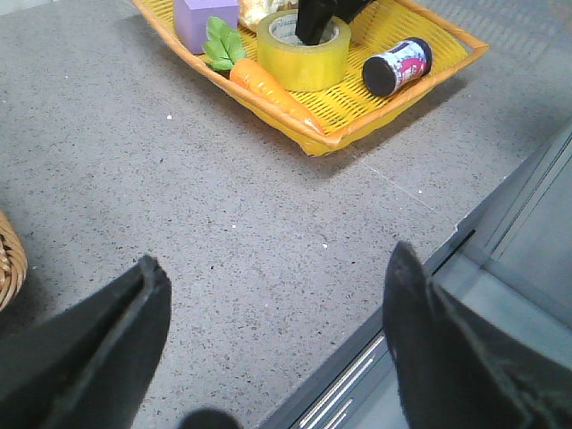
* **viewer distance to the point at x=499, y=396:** 6.8 cm.
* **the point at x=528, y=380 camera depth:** 6.6 cm.
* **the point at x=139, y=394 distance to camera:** 9.4 cm.
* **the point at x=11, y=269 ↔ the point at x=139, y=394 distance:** 21.7 cm.
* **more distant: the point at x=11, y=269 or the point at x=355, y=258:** The point at x=355, y=258.
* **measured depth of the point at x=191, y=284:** 33.9 cm.
